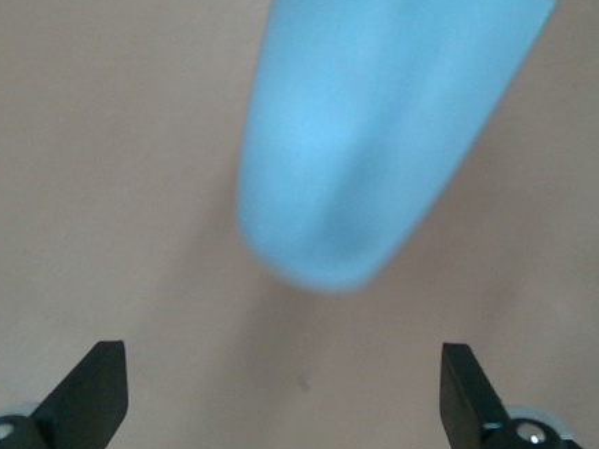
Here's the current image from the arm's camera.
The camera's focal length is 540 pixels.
how much left or right till im lined up with the light-blue cup at pixel (400,36)
(Unit: centimeters) -> 4.6 right
Tell me whether the jaws would still fall short of the light-blue cup at pixel (400,36) once pushed 4 cm along their axis. -> Yes
